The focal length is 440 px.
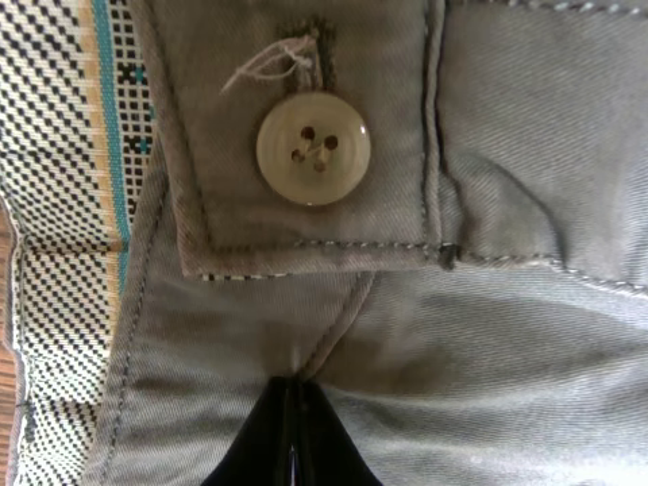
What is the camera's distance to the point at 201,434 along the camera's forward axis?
96 mm

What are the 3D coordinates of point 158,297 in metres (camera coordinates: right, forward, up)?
(-0.032, 0.082, -0.010)

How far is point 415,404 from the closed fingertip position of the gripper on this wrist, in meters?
0.03

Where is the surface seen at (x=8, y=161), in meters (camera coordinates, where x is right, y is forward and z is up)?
(-0.051, 0.068, 0.013)

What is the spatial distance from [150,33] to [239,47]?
1.3cm

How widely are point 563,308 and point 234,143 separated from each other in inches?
2.75

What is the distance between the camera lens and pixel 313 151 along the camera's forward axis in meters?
0.07

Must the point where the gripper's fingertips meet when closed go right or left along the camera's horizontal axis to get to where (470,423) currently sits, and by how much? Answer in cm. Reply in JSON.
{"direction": "right", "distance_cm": 4.0}

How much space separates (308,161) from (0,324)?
0.237 feet

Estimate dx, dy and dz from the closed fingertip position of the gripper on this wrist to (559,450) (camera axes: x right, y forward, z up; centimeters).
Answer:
(6.2, 1.1, -1.5)

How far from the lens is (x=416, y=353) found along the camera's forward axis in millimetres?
91

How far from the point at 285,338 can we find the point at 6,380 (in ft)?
0.21

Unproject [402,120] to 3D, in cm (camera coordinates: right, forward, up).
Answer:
(1.2, 6.9, 1.9)

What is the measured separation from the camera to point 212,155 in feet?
0.23

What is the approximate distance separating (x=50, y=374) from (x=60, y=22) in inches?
2.71

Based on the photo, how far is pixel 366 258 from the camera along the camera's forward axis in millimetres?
76

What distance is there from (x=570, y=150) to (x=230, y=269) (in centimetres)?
5.9

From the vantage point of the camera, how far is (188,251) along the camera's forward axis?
0.07 meters

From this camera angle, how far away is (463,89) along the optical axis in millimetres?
67

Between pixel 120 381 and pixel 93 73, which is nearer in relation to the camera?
pixel 93 73

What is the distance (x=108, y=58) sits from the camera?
6.3cm

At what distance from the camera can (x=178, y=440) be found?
0.10 metres

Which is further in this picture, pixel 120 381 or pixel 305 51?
pixel 120 381
